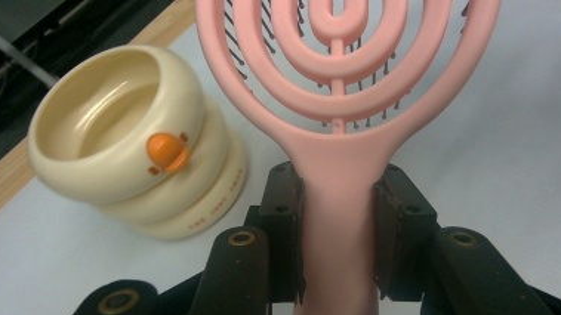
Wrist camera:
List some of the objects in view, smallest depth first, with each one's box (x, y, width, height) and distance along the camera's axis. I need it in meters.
1. cream ceramic cup: [98, 98, 131, 127]; 0.188 m
2. cream ceramic cup: [28, 46, 178, 158]; 0.210 m
3. cream ceramic cup: [133, 130, 114, 110]; 0.219 m

